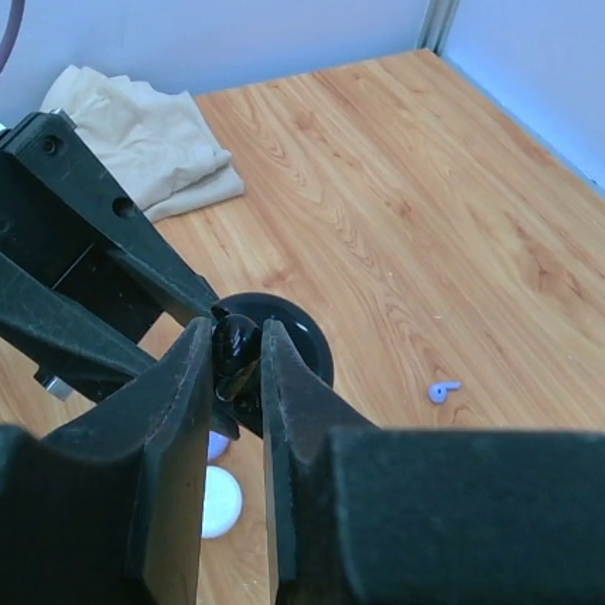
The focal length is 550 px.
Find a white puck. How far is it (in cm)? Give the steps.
Pixel: (224, 498)
Edges: (220, 534), (225, 471)
Size in pixels = √((225 - 220)² + (534 - 471)²) = 63 px
True size ≈ 4.3 cm
Depth = focal length × true size / size in pixels = 550 × 4.3 / 63 = 37.5 cm
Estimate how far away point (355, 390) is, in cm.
47.8
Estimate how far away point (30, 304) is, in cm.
18.5
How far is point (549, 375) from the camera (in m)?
0.499
